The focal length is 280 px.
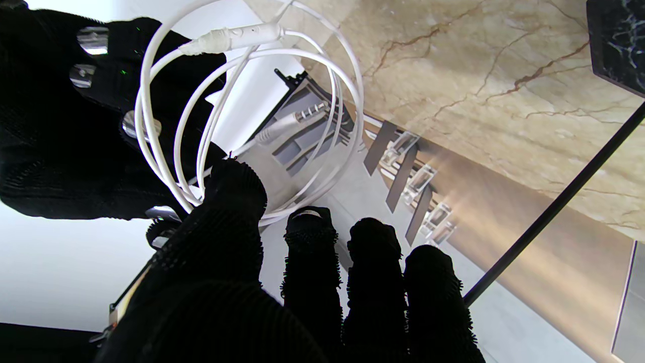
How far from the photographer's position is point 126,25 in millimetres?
114

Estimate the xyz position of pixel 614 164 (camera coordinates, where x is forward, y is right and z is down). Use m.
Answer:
(0.231, 0.257, -0.023)

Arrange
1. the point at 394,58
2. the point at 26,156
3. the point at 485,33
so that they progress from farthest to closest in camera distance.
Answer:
the point at 394,58 → the point at 485,33 → the point at 26,156

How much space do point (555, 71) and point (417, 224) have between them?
355 mm

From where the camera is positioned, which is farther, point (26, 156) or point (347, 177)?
point (347, 177)

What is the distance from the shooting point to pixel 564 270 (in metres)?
0.367

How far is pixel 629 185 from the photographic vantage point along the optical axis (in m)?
0.237

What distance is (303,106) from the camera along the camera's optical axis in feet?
2.981

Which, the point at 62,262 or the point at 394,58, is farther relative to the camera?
the point at 62,262

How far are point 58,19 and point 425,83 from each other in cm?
35.6

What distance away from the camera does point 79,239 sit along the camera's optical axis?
3.036 ft

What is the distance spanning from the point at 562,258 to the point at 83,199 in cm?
51.3

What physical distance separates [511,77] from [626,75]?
0.314ft

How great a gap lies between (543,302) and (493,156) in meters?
0.210

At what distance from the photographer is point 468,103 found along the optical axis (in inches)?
12.72

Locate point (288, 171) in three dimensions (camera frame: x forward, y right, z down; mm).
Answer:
(860, -81, -61)

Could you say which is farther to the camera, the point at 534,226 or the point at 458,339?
the point at 534,226

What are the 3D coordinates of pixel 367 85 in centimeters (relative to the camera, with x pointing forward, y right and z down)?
(52.3, 10.0, -20.0)

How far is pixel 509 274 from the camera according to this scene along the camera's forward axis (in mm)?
406

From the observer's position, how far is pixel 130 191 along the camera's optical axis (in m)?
0.121

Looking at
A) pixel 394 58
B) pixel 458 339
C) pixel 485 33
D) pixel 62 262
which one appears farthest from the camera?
pixel 62 262

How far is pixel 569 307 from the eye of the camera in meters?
0.350

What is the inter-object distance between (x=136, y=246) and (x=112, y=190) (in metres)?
1.067
